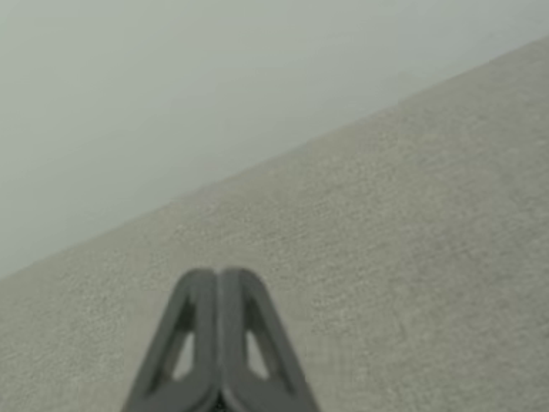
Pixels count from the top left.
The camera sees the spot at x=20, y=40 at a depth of 0.627 meters.
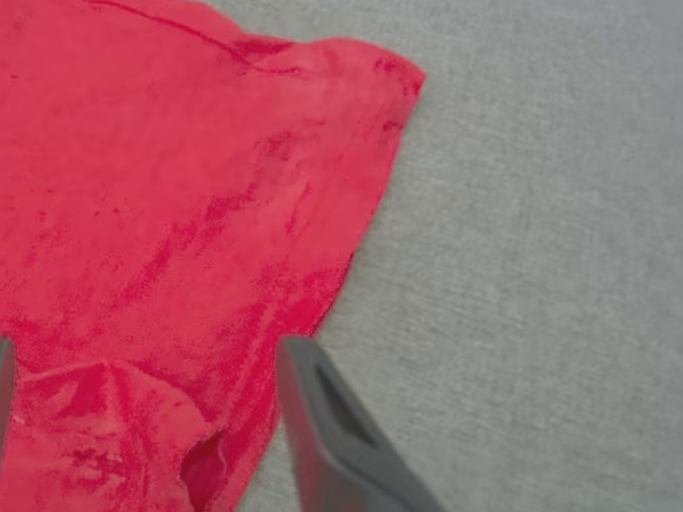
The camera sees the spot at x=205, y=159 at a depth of 0.227 meters.
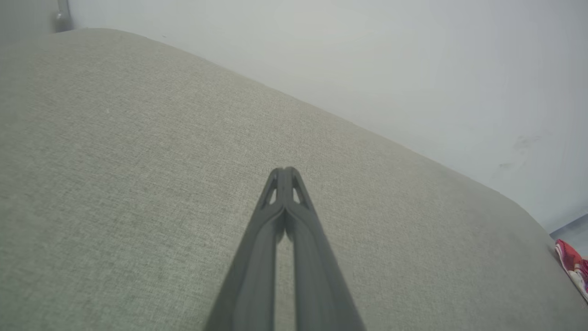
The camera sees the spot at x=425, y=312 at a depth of 0.211 meters.
